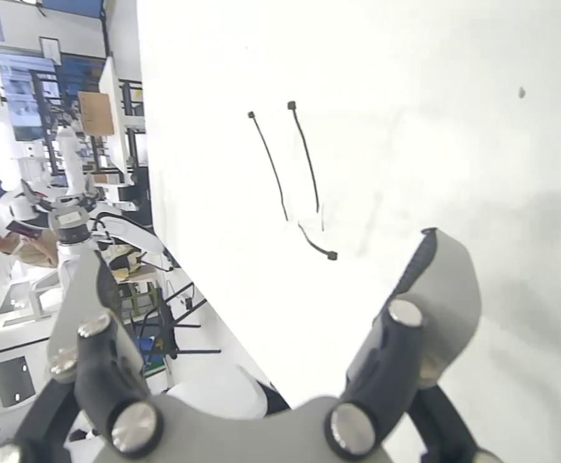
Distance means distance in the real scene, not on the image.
line length the spot at (348, 243) to the spot at (178, 247) - 54.7 centimetres
the spot at (497, 22) distance from lens - 11.7 centimetres
viewer distance to the spot at (163, 43) - 48.4 centimetres
foreground pick, the spot at (247, 379) vs the spot at (348, 243) - the spot at (348, 243)
the spot at (497, 22) to the spot at (247, 379) straight line - 64.5 centimetres
depth to the spot at (356, 206) - 19.3 centimetres
depth at the spot at (64, 426) - 7.1 centimetres
